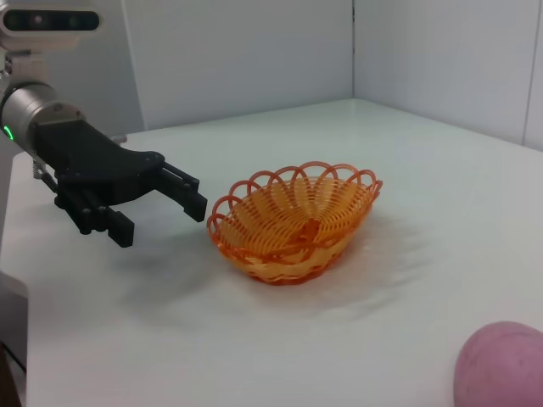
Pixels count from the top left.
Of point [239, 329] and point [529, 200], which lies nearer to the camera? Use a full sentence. Between point [239, 329] and point [529, 200], the lens is nearest to point [239, 329].
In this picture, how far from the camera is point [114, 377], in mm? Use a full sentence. The picture puts point [114, 377] at a depth of 299 mm.
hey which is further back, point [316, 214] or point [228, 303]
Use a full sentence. Of the two, point [316, 214] and point [228, 303], the farther is point [316, 214].
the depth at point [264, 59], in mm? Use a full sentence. Seen from the camera, point [264, 59] lies at a depth of 905 mm.
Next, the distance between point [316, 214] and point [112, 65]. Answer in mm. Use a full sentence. A string stretched from point [316, 214] to point [112, 65] would measure 817 mm.
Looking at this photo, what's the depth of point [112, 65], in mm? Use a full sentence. The camera is separated from point [112, 65] by 1106 mm.
